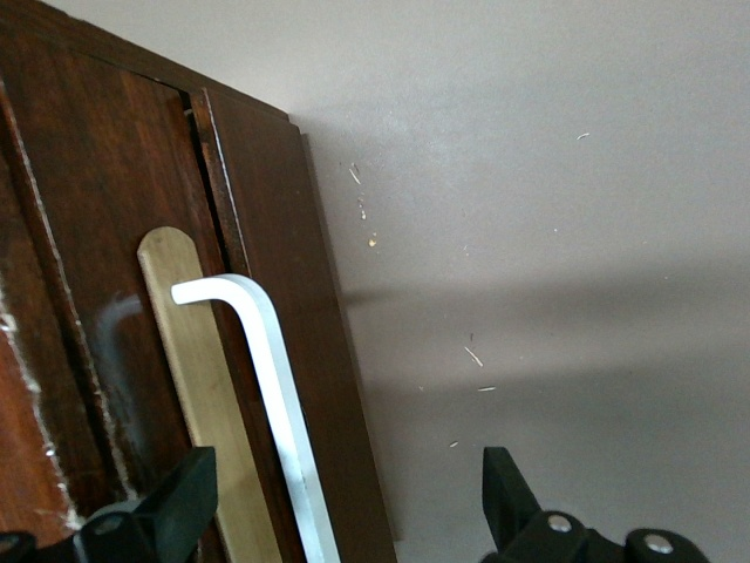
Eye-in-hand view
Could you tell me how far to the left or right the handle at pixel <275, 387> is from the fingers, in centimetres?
left: 2.6
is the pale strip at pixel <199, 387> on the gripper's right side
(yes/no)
No
